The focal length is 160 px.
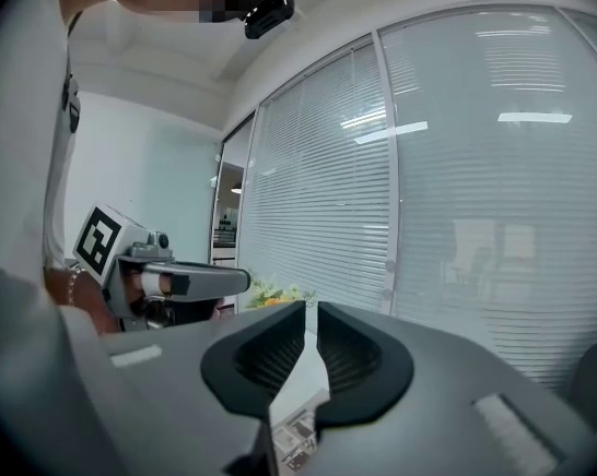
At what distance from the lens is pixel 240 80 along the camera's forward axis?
179.1cm

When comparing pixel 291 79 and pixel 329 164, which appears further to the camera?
pixel 291 79

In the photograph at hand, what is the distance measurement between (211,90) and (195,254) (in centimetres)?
231.8

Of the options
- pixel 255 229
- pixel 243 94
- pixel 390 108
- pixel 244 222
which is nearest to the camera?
pixel 390 108

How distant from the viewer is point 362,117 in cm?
56.6

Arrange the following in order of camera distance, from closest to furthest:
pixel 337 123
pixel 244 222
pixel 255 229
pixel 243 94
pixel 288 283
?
1. pixel 337 123
2. pixel 288 283
3. pixel 255 229
4. pixel 244 222
5. pixel 243 94

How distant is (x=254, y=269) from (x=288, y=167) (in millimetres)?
692

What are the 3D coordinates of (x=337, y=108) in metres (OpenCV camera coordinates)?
(0.186, -0.640, 0.660)

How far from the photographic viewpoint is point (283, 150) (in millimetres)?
948

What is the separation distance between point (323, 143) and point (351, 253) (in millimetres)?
545

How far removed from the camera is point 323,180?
2.350ft

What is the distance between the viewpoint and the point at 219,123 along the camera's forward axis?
186.4cm

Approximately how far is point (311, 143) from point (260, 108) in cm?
87.5

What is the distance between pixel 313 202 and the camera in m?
0.756

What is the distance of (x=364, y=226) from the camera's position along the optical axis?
0.568 meters

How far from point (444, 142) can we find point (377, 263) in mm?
463

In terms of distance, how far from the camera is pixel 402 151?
45.8cm

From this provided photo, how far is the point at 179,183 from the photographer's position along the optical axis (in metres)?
1.696

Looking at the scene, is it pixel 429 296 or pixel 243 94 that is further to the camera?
pixel 243 94

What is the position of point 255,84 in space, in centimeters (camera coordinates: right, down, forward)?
(-51.2, -166.9, 135.5)

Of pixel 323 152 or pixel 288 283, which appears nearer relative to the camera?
pixel 323 152

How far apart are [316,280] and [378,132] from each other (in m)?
0.666

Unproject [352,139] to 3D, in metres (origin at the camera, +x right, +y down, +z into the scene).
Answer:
(0.228, -0.420, 0.605)
